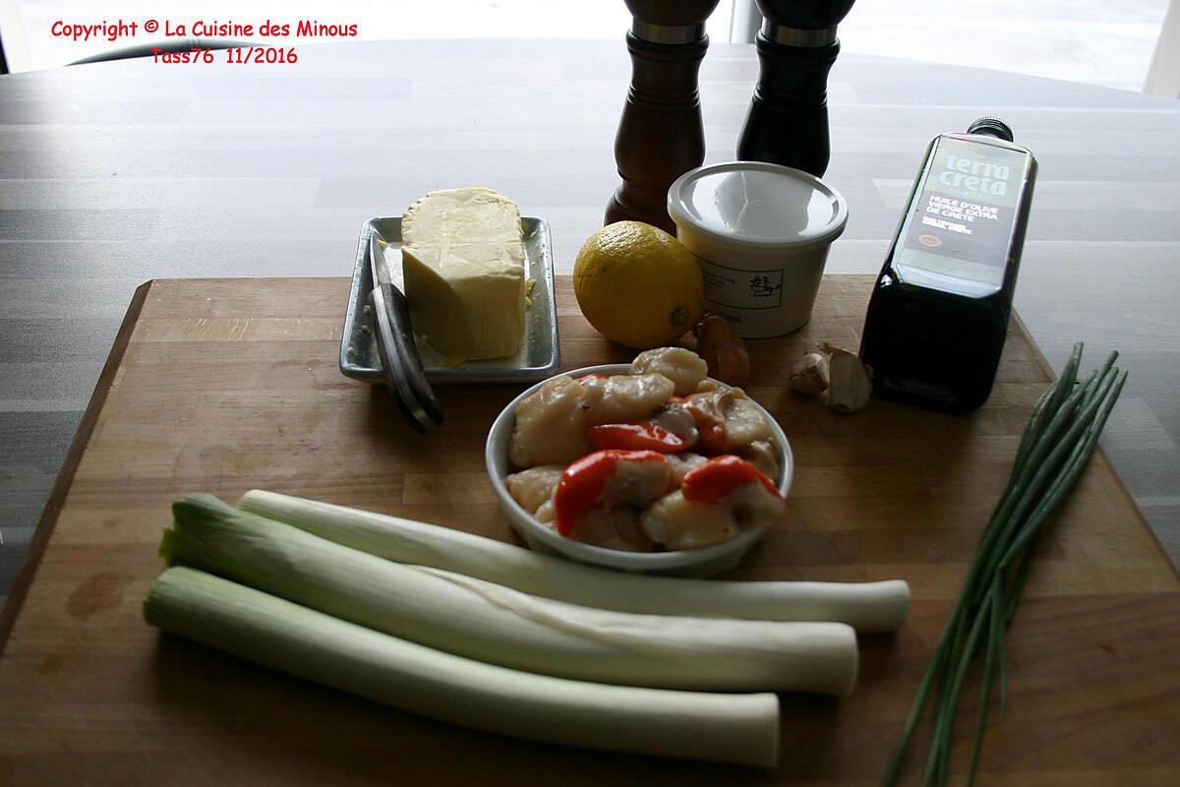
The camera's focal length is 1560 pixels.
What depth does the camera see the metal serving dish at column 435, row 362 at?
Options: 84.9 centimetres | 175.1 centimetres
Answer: 84.9 centimetres
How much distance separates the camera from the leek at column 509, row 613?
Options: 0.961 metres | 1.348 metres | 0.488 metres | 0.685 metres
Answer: 0.685 metres
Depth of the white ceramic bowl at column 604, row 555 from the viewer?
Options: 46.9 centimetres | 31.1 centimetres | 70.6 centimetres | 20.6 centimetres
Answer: 70.6 centimetres
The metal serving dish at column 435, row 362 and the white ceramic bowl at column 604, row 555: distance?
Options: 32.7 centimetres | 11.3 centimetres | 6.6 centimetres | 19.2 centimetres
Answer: 19.2 centimetres
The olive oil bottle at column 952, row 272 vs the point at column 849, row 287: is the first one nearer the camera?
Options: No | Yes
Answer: Yes
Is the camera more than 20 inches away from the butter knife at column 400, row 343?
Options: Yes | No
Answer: Yes
